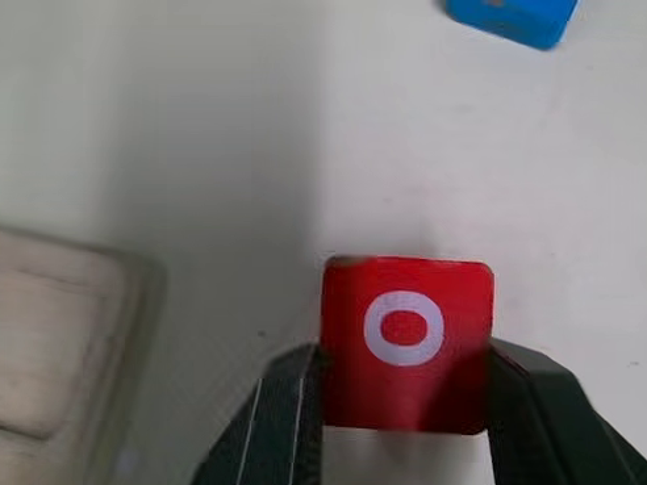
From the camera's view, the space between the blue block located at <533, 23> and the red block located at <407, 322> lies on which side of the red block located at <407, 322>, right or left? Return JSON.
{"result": "right"}

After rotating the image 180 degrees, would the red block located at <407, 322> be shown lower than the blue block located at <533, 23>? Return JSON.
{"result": "no"}

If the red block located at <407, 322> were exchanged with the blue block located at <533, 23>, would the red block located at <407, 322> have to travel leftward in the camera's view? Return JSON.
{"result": "no"}

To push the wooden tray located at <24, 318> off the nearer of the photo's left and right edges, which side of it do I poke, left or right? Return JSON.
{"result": "right"}

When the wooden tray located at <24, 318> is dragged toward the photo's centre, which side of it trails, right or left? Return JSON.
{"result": "left"}

